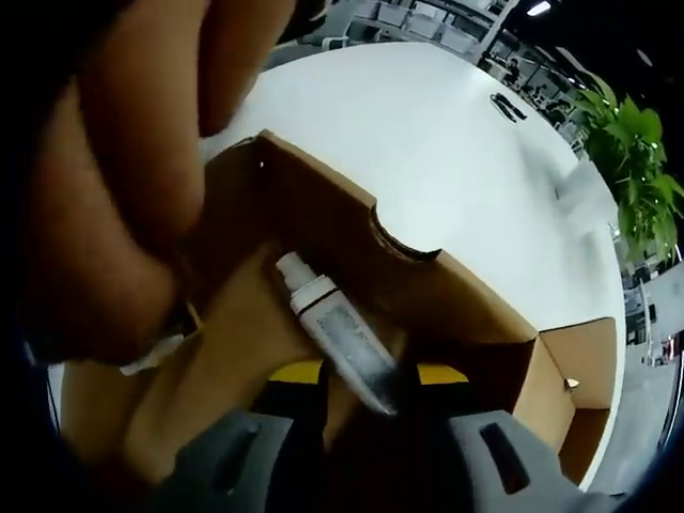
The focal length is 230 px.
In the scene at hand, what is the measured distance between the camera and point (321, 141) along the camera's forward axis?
21.1 cm

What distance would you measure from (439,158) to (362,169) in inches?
4.33

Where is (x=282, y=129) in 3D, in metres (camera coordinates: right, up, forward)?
(-0.082, 0.143, 0.208)

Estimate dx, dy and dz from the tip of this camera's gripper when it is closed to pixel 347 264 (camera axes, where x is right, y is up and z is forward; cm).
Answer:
(-1.6, 5.3, -1.5)

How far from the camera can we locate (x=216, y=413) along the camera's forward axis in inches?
3.83

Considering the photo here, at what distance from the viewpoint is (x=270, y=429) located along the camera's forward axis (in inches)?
2.04

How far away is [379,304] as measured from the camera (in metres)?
0.126

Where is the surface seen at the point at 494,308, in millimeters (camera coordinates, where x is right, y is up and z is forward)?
(53, -19, 75)

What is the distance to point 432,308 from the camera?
0.324 ft

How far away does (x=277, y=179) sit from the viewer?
9.3 cm

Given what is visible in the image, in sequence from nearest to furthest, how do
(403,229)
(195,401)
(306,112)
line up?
(195,401) → (403,229) → (306,112)

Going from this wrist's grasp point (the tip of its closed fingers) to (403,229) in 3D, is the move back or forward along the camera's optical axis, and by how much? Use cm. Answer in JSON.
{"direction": "forward", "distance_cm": 6.1}

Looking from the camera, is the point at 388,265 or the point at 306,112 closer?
the point at 388,265

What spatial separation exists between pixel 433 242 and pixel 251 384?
17.9 centimetres

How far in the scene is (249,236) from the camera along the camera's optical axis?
0.398ft

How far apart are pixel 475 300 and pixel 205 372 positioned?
0.505 feet

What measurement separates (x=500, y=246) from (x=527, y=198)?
0.508ft

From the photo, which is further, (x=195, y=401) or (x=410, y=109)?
(x=410, y=109)

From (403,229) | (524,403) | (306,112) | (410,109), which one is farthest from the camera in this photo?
(410,109)

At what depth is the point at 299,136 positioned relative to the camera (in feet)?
0.685

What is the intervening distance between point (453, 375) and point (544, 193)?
0.426m

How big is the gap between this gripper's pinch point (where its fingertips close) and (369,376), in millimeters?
26

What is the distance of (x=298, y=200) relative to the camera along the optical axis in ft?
0.317

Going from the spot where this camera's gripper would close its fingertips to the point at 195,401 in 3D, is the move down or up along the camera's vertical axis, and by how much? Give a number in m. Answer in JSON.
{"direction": "down", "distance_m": 0.036}

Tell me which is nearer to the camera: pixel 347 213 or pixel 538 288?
pixel 347 213

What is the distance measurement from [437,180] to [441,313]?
0.178 metres

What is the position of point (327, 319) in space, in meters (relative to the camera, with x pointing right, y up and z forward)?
(-0.015, -0.029, 0.110)
